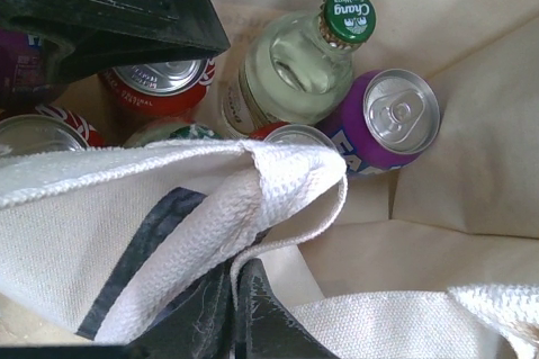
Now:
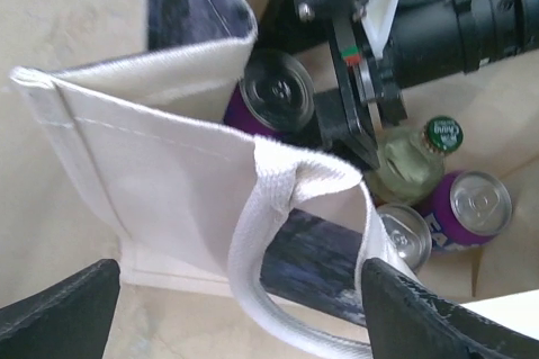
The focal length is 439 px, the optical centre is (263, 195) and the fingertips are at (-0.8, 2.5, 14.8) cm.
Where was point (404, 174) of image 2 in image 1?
[304, 82]
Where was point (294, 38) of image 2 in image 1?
out of view
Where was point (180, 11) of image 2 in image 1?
out of view
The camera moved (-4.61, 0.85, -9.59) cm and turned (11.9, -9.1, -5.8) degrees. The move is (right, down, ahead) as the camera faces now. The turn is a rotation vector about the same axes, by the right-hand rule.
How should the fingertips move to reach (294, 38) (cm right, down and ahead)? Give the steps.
Match in image 1: out of view, so can't triangulate
Depth ≈ 27.7 cm
Right of the camera = (x − centre x) × depth / focal length = (294 − 263) × 27.7 / 439 = 2.0 cm
Down from the camera = (y − centre y) × depth / focal length = (38 − 195) × 27.7 / 439 = -9.9 cm
From the fingertips = (right, down, depth) − fingertips = (2.0, -9.9, 27.7) − (-0.8, 2.5, 14.8) = (2.8, -12.4, 12.9) cm
If I closed now, would that point be between the fingertips? no
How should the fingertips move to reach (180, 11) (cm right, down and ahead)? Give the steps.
Match in image 1: out of view, so can't triangulate
Depth ≈ 18.7 cm
Right of the camera = (x − centre x) × depth / focal length = (180 − 263) × 18.7 / 439 = -3.5 cm
Down from the camera = (y − centre y) × depth / focal length = (11 − 195) × 18.7 / 439 = -7.8 cm
From the fingertips = (right, down, depth) − fingertips = (-3.5, -7.8, 18.7) − (-0.8, 2.5, 14.8) = (-2.7, -10.3, 3.9) cm
If I closed now, would that point be between the fingertips? no
